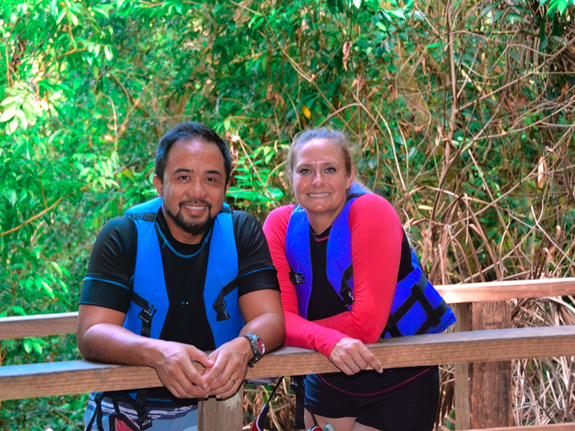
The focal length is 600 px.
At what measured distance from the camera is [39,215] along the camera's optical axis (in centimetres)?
383

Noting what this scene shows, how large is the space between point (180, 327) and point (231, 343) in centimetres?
29

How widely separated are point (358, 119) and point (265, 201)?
2.69ft

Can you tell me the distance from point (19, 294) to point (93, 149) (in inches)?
50.4

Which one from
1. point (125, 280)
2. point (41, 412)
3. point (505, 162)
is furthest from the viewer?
point (41, 412)

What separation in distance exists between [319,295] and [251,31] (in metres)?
2.48

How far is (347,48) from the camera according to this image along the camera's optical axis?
3343 mm

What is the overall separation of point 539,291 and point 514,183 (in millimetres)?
1740

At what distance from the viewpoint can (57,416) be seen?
5055 mm

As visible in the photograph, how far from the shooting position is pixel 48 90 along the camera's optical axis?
11.9 ft

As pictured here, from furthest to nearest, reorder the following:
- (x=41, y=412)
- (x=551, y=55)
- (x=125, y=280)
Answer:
(x=41, y=412) > (x=551, y=55) > (x=125, y=280)

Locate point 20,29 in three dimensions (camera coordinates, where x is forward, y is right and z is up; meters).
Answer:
(3.61, -1.61, 1.13)

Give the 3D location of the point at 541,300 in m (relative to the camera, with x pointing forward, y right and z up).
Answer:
(2.98, 1.25, -0.42)

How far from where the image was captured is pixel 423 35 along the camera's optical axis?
13.5 ft

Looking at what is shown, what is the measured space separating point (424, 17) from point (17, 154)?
8.05 ft

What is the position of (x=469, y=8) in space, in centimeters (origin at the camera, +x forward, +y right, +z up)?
(391, 117, 133)

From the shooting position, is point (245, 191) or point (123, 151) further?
point (123, 151)

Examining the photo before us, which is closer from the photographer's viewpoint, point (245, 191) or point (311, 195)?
point (311, 195)

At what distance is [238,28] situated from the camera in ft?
12.7

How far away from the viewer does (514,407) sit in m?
3.01

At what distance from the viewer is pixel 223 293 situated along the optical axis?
5.25 ft

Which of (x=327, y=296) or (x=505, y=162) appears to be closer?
(x=327, y=296)

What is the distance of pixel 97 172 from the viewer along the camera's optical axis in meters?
4.11
